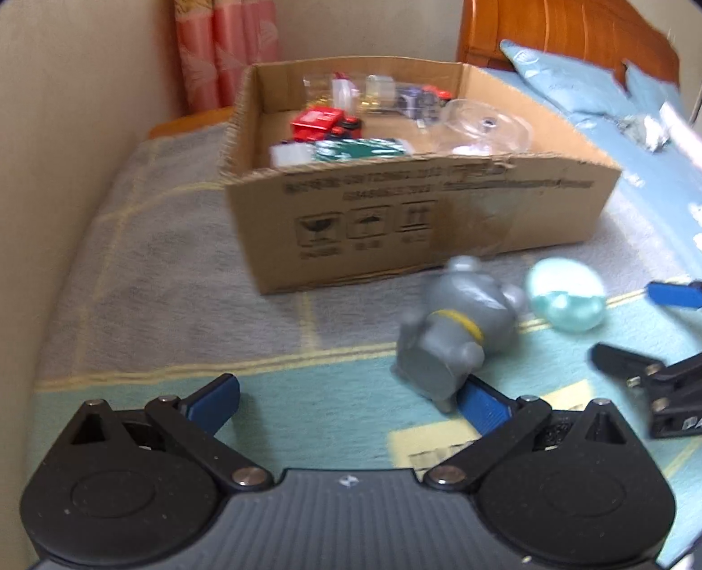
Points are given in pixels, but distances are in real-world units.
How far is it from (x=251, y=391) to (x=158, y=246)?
0.426 ft

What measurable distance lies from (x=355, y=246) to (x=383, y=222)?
19mm

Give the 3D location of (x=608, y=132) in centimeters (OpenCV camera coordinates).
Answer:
(81.3, -49.4, 74.9)

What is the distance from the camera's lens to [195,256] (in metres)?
0.201

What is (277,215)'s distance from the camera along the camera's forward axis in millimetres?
144

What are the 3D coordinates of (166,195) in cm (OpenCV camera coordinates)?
(-15.3, -7.6, 24.4)

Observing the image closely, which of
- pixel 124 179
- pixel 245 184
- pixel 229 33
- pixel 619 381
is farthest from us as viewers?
pixel 229 33

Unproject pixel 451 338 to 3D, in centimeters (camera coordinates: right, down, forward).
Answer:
(3.9, 2.0, 12.4)

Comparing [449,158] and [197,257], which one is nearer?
[449,158]

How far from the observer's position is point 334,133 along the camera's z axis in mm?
218

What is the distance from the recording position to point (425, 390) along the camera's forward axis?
0.448 ft

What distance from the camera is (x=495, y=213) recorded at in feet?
0.575

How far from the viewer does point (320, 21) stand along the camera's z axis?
0.953 metres

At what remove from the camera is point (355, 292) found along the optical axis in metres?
0.189

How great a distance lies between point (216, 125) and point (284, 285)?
26.5 cm

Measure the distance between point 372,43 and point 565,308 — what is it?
51.50 inches

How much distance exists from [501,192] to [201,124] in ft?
1.144

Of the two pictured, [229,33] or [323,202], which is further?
[229,33]

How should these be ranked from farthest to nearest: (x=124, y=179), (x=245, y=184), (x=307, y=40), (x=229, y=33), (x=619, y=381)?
1. (x=307, y=40)
2. (x=229, y=33)
3. (x=124, y=179)
4. (x=619, y=381)
5. (x=245, y=184)

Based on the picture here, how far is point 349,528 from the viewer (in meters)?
0.045

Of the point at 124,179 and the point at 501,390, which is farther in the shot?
the point at 124,179

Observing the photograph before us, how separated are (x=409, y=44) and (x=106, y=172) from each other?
4.151ft

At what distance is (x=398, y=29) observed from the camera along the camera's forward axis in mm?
1023
